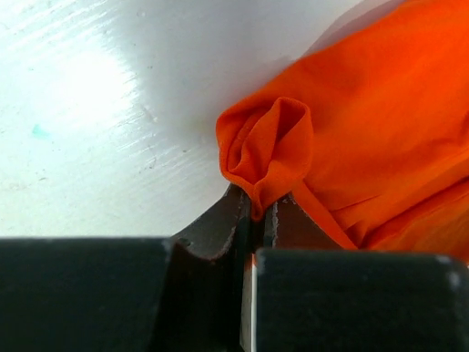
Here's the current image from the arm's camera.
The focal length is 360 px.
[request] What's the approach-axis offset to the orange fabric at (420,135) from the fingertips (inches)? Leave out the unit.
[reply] 1.1
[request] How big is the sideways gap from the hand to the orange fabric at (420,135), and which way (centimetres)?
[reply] 7.3 right
